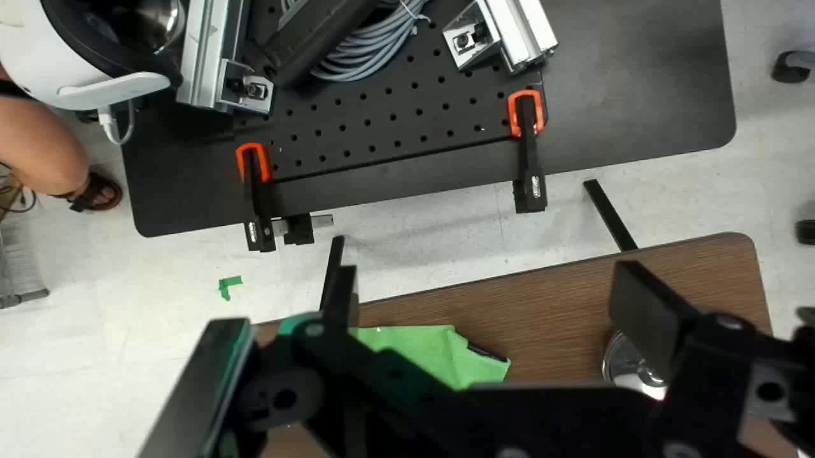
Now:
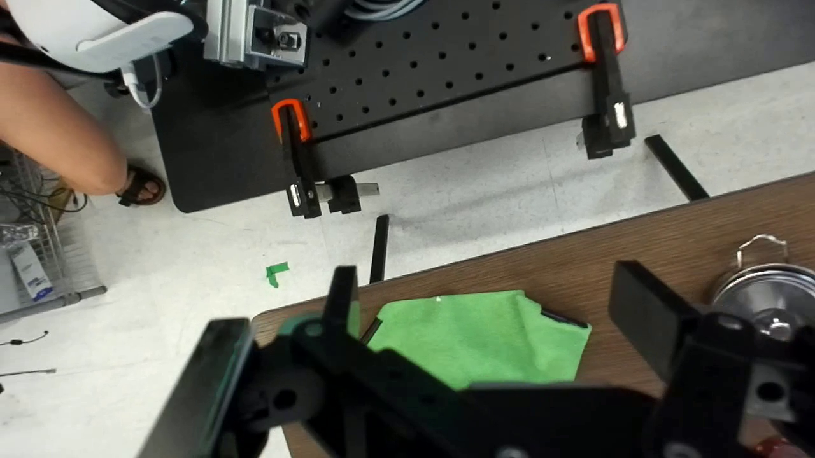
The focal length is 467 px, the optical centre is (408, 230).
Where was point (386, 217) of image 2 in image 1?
[341, 238]
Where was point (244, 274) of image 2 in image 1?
[195, 285]
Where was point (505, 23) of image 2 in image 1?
[448, 96]
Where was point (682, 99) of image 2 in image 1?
hidden
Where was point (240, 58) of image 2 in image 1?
[210, 105]
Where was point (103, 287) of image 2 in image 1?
[45, 291]
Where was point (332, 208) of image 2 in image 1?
[287, 241]
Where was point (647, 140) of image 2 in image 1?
[585, 183]
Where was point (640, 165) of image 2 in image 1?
[578, 205]
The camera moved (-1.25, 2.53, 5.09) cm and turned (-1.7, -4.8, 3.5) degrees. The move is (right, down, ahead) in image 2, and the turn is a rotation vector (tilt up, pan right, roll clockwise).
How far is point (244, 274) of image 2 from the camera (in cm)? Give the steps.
In image 1: (195, 285)
Lens distortion: small
With the camera's turn undone = (195, 285) rotated by (1.7, 4.8, -3.5) degrees = (244, 281)
Parallax in y = 281 - 274 = 7 px, too small to triangulate
Depth by eye: about 136.9 cm
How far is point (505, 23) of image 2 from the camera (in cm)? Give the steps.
In image 1: (448, 96)
Lens distortion: small
With the camera's turn undone = (448, 96) rotated by (1.7, 4.8, -3.5) degrees = (479, 76)
Parallax in y = 76 - 23 = 53 px
Pixels from centre = 76 - 230 = -154 px
Depth = (focal length * move down - pixels from centre * move ahead) / parallax = (467 * 2.53 - (-154) * 5.09) / 53 = (1181.51 - (-783.86)) / 53 = 1965.37 / 53 = 37.1 cm
